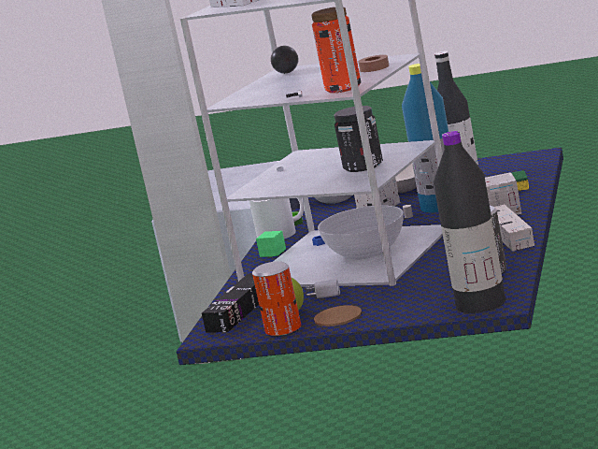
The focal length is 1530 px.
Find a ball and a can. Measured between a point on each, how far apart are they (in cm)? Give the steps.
Ball: at (284, 59), depth ≈ 308.0 cm
Can: at (277, 298), depth ≈ 270.4 cm
Gap across the image ≈ 46.2 cm
Depth gap = 308.0 - 270.4 = 37.6 cm
Distance = √(gap across the image² + depth gap²) = √(46.2² + 37.6²) = 59.6 cm
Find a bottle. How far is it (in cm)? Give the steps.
Location: (467, 229)
Edges: (450, 132), (481, 312)
Span in the image = √((481 - 450)² + (312 - 132)²) = 183 px
True span ≈ 31.7 cm
Distance = focal length · true span / span in the image = 1530 · 31.7 / 183 = 265.0 cm
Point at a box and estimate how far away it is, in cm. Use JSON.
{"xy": [514, 229], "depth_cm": 292.1}
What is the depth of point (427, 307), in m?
2.724
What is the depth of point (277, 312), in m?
2.712
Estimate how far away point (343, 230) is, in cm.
312.3
